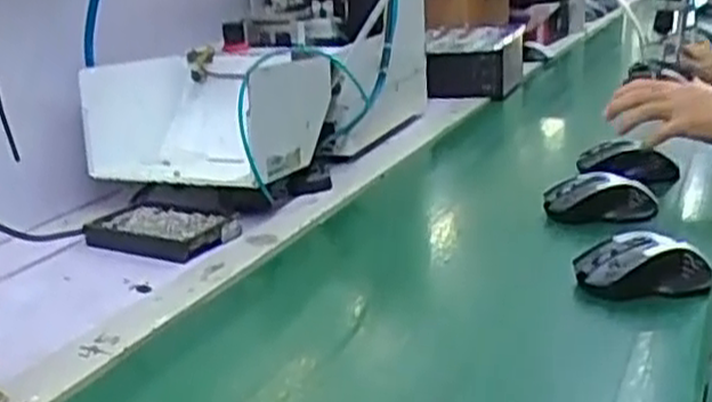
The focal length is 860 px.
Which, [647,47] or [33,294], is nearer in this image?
[33,294]

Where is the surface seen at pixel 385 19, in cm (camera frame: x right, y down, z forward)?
(3.9, -24.3, 115.1)

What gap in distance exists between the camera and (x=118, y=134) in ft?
3.197

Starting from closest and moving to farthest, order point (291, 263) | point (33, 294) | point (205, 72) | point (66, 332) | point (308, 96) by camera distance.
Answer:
1. point (66, 332)
2. point (33, 294)
3. point (291, 263)
4. point (308, 96)
5. point (205, 72)

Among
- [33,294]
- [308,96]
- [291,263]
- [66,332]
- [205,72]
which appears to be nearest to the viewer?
[66,332]

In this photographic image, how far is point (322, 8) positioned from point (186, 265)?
0.451m

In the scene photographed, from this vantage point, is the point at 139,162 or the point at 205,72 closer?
the point at 139,162

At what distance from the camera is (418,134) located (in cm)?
134.8

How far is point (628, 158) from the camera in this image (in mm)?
974

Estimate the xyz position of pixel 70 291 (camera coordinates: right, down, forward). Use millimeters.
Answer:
(-257, 82, 775)

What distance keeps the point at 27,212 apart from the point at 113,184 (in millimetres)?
111

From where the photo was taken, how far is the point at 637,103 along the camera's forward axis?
3.167 ft

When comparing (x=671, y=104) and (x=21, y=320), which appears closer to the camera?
(x=21, y=320)

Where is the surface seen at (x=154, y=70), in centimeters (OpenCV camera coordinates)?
(-24.4, -15.8, 104.1)

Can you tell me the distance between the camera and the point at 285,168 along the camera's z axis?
0.946 metres

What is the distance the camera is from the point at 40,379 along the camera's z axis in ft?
1.966

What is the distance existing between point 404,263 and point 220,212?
241 millimetres

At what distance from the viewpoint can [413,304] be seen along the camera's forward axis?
101.4cm

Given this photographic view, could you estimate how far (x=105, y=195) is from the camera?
0.992 metres

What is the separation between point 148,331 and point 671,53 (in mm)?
926

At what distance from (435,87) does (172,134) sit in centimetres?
57.9

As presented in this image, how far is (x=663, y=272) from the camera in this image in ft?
2.253

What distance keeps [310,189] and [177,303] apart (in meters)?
0.332
